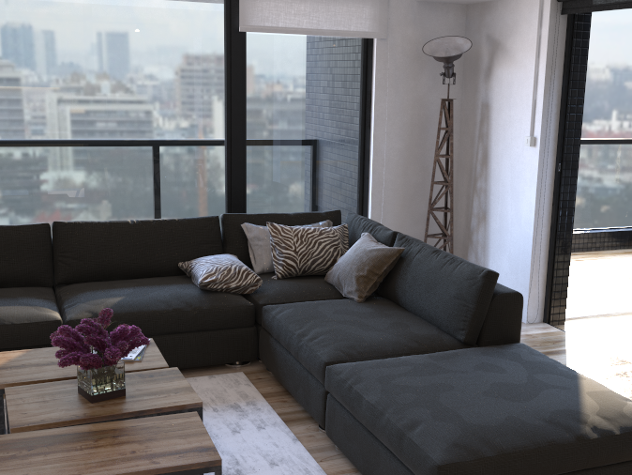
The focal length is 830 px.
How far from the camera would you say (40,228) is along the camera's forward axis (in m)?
4.70

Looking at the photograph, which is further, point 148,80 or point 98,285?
point 148,80

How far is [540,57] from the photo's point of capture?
5.07 meters

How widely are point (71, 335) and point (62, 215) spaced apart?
2.35m

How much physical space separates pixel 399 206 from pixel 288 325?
7.10ft

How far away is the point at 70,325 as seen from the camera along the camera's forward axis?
13.4 feet

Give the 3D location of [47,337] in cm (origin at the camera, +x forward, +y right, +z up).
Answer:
(405, -129, -48)

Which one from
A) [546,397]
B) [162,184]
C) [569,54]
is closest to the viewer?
[546,397]

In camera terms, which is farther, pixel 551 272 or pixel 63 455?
pixel 551 272

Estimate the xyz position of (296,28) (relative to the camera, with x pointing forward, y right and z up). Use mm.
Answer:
(5459, -122, 1353)

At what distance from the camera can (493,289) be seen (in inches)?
148

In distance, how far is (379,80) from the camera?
5731 mm

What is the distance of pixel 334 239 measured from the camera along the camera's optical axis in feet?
16.1

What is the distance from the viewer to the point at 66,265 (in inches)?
185

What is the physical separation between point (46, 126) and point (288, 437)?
2658mm

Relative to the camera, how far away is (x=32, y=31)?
5011 mm

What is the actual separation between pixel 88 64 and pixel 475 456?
359cm

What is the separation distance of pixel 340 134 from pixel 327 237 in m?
1.15

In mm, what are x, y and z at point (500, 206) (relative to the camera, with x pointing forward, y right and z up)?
(5562, 1243, 206)

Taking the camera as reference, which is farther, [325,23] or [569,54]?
[325,23]

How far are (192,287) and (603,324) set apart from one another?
2.76 metres

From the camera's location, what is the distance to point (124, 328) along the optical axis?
9.94ft

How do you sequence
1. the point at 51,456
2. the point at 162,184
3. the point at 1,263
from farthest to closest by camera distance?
the point at 162,184 → the point at 1,263 → the point at 51,456
